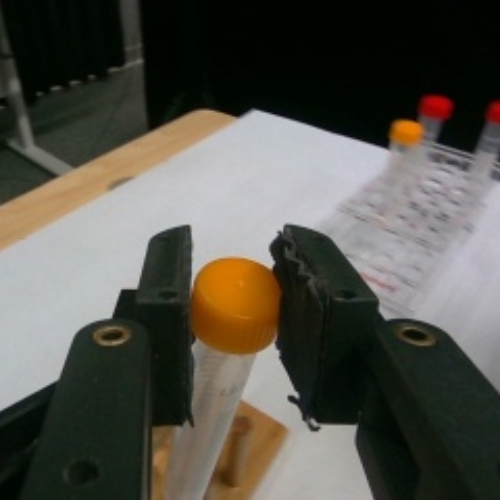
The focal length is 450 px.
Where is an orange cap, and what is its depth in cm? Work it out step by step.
Position in the image: (234, 296)
Edges: (234, 259), (234, 353)
Size in pixels = 353 - 259 = 94 px
True size ≈ 1.9 cm
Depth = focal length * true size / size in pixels = 450 * 1.9 / 94 = 9.1 cm
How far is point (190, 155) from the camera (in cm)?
56.2
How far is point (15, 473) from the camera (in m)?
0.06
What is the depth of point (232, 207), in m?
0.47
